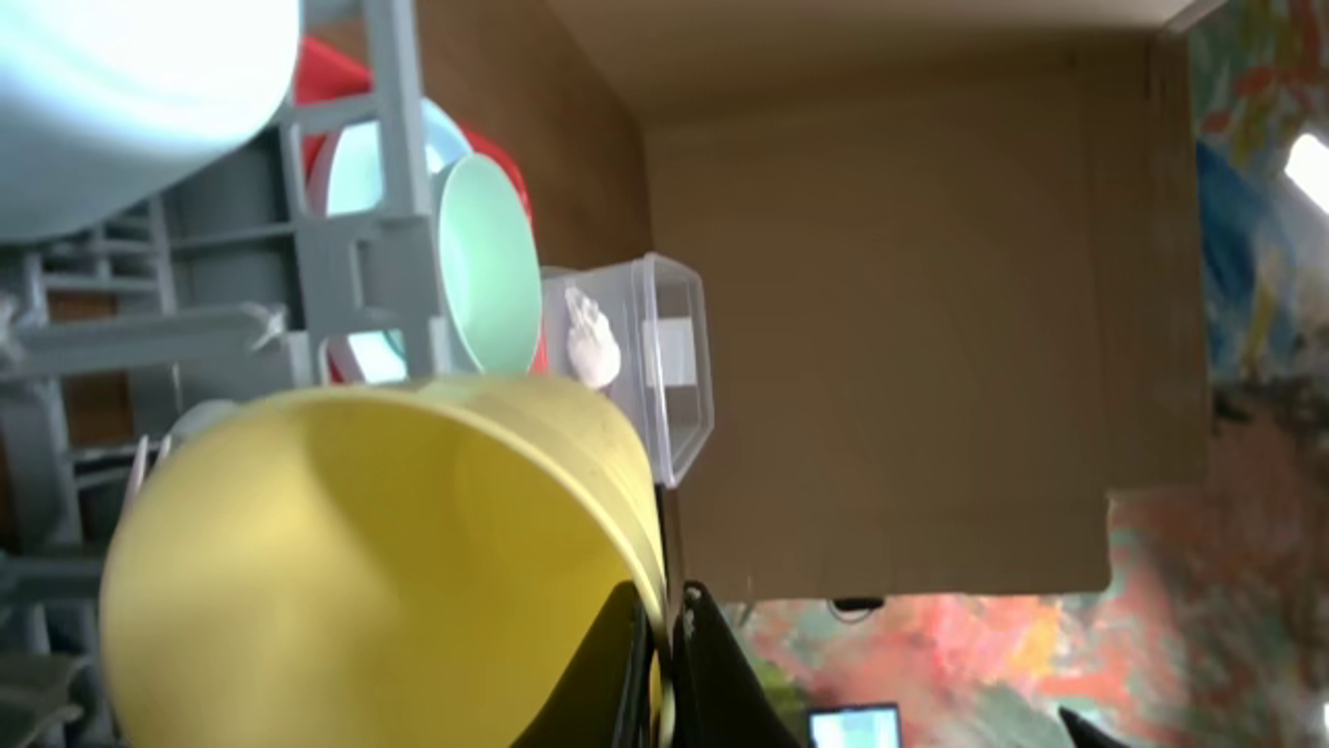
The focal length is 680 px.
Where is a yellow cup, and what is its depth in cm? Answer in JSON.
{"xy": [376, 549], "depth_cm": 13.5}
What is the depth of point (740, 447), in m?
1.070
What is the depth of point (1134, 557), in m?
2.200
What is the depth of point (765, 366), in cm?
104.9
